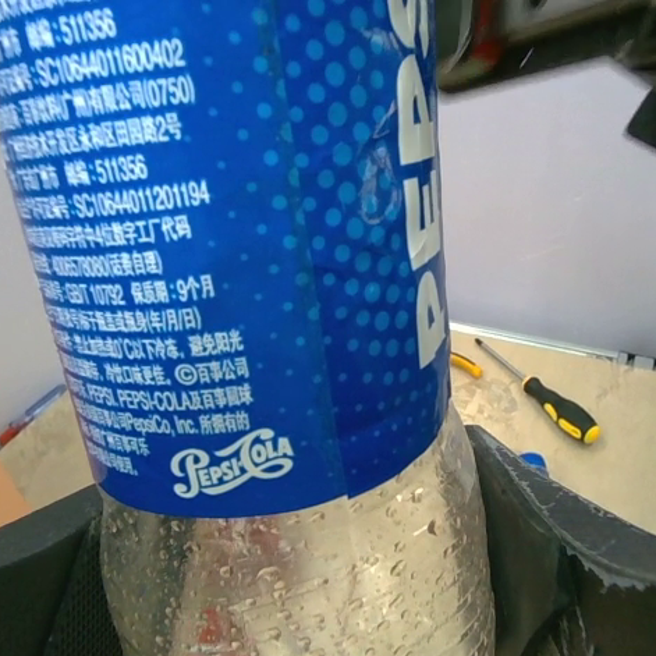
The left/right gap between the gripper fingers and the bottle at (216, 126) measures 0.3 inches left.
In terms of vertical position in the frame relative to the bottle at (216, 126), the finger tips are further down.
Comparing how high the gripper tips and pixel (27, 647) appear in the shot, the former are higher.
